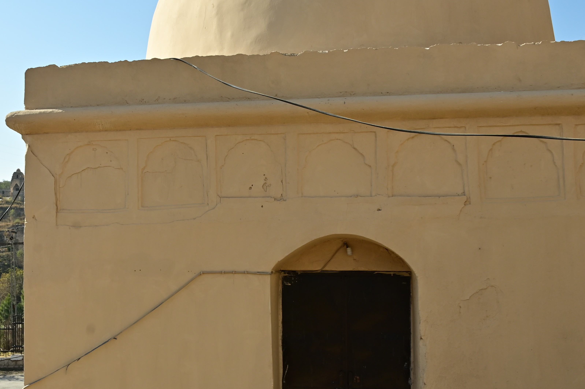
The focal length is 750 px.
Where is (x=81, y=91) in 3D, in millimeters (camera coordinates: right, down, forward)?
(-1774, -865, 6257)

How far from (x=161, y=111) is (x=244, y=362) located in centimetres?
211

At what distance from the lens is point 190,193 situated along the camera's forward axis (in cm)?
608

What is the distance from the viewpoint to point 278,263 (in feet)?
19.6

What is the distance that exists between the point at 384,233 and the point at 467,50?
5.16 feet

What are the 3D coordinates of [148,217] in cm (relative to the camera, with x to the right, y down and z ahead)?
(-118, 18, 608)

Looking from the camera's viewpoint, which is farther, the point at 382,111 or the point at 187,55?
the point at 187,55

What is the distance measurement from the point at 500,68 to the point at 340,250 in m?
1.92

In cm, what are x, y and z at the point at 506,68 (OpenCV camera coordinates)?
(166, -98, 608)

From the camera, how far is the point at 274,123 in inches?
241

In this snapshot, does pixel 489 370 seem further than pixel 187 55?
No

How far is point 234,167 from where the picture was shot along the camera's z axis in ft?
20.0

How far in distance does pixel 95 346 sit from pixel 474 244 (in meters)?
3.10

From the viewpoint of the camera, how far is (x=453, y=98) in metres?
5.93

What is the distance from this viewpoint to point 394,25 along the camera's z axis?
6697mm

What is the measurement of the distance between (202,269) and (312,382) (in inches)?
57.8

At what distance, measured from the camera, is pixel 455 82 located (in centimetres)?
607

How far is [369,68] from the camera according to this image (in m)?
6.11

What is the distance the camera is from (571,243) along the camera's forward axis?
5932 millimetres

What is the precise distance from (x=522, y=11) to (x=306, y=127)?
263 centimetres
